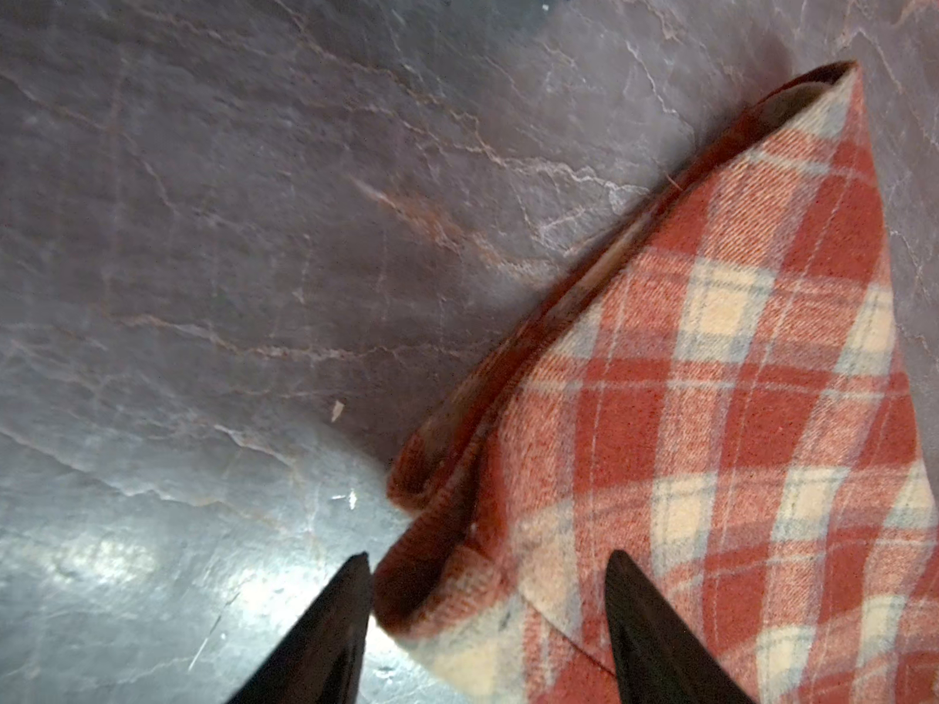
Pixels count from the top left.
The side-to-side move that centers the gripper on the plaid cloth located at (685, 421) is 9.1cm right.
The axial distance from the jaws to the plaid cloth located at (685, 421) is 8.4cm.
